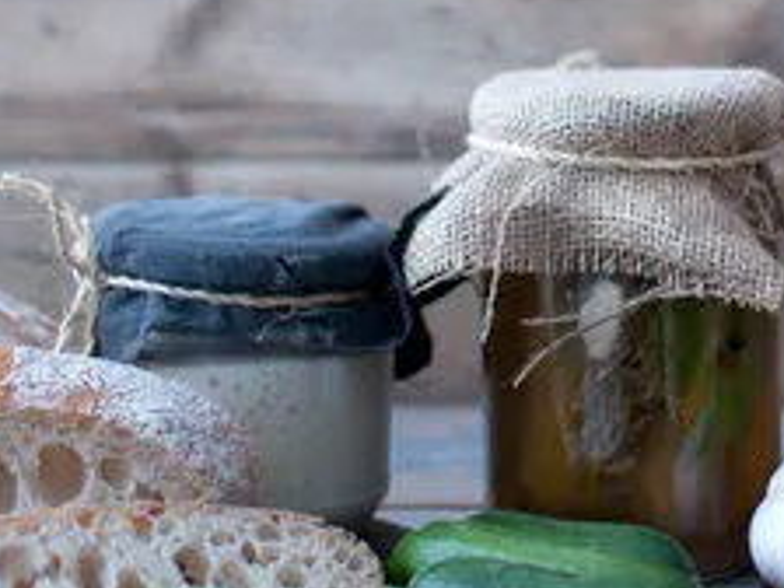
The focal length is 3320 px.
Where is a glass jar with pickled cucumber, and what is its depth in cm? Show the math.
Location: (624, 292)
Endpoints: (596, 68), (708, 572)
Size in pixels = √((708 − 596)² + (572 − 68)²) = 516 px
Physical size ≈ 17.4 cm
Depth = focal length × physical size / size in pixels = 3320 × 17.4 / 516 = 112.0 cm
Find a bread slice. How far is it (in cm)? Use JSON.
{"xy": [131, 586], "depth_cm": 104.6}
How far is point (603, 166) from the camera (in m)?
1.109
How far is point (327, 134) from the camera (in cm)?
142.7
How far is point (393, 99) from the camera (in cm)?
142.5
